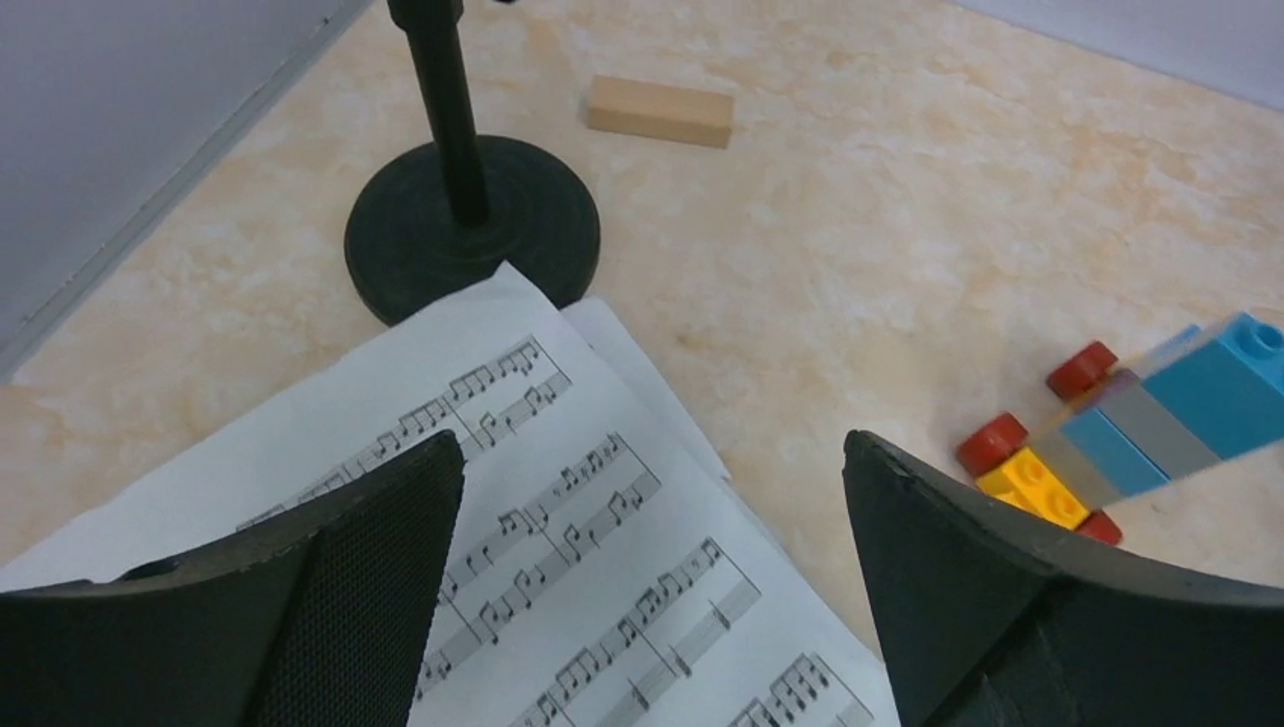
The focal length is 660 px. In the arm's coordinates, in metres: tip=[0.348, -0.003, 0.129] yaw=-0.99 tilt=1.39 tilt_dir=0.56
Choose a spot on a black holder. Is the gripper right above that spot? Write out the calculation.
Black holder: pixel (474, 203)
Where the gripper would land: (621, 551)
Gap right in the picture ≈ -0.067 m
Gap up in the picture ≈ 0.136 m
Picture right, in the arm's axes = (cos(yaw), sin(yaw)) = (cos(-0.99), sin(-0.99)) = (0.549, -0.836)
Picture up, in the arm's axes = (-sin(yaw), cos(yaw)) = (0.836, 0.549)
Move = gap right × picture right + gap up × picture up = -0.067 × (0.549, -0.836) + 0.136 × (0.836, 0.549) = (0.077, 0.131) m
Target = tip + move = (0.348, -0.003) + (0.077, 0.131) = (0.425, 0.128) m
Length of the move = √(0.077² + 0.131²) = 0.152 m
Lined up (within 0.02 m)? 0.152 ≥ 0.02, so no
